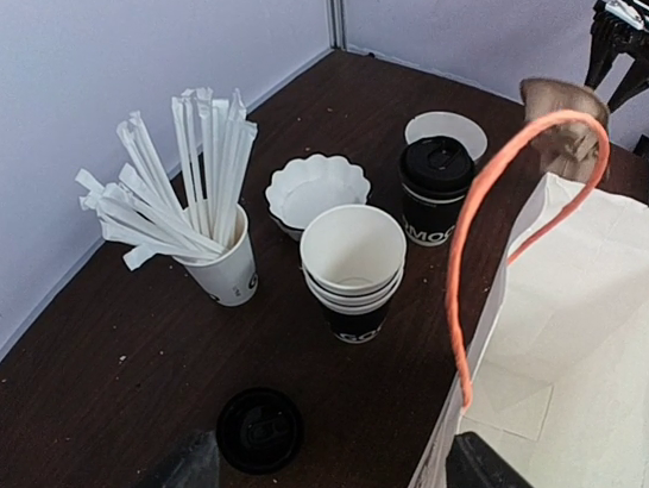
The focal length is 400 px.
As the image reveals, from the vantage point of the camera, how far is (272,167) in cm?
61.0

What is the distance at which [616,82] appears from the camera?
564 millimetres

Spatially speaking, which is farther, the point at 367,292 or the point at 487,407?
the point at 487,407

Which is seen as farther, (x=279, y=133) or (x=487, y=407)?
(x=279, y=133)

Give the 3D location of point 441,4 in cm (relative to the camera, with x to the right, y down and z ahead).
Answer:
(23.2, -47.8, 67.8)

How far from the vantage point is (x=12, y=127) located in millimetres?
384

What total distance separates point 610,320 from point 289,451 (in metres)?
0.303

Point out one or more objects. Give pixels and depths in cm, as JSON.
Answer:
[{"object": "loose black lid", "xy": [259, 430], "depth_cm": 36.8}, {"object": "coffee", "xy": [434, 188], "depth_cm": 40.5}]

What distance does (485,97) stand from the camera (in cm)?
68.7

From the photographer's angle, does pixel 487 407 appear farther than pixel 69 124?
No

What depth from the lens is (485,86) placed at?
0.754 metres

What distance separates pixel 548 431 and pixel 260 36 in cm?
75.9

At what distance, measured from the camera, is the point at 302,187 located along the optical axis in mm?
561

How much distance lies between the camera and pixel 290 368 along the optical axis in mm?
417

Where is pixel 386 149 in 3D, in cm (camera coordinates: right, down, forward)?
(9.8, -14.9, 61.3)

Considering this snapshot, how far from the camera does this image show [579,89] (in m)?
0.332

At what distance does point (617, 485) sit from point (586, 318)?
13.6 cm

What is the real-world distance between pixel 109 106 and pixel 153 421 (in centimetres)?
42.7
